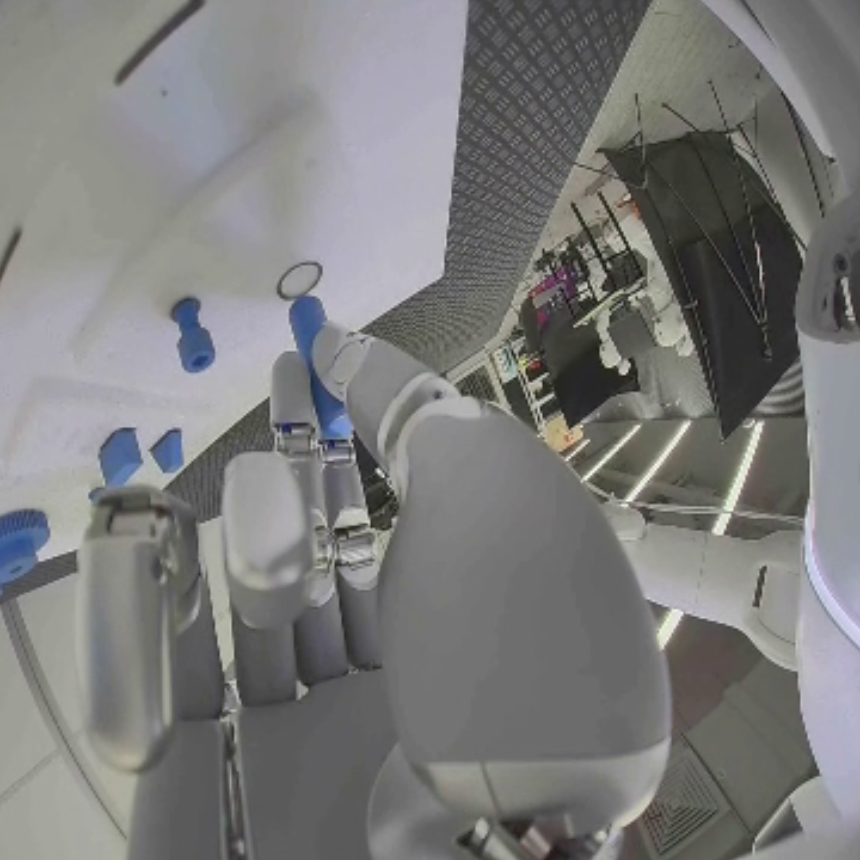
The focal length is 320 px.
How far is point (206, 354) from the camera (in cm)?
9.9
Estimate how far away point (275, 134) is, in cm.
6.7
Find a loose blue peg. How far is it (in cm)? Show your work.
Location: (192, 333)
Edges: (183, 300), (201, 372)
Size in the image = √((201 - 183)² + (372 - 300)²) = 74 px
Actual size ≈ 2.4 cm
Distance = focal length × actual size / size in the image = 320 × 2.4 / 74 = 10.4 cm
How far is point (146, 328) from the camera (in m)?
0.09
